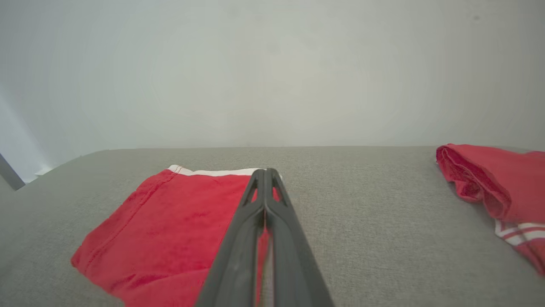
1. Kindly provide the distance between the spot at (304, 115) and the spot at (397, 21).
A. 56.3 cm
B. 123.1 cm
C. 11.8 cm
D. 25.7 cm
D
2. Tell me how far into the scene the spot at (397, 21) sits, measured from the camera.
A. 39.4 cm
B. 20.6 cm
C. 10.7 cm
A
3. The spot at (304, 115) is how far from the camera?
A. 19.5 cm
B. 51.9 cm
C. 84.5 cm
D. 31.8 cm
B
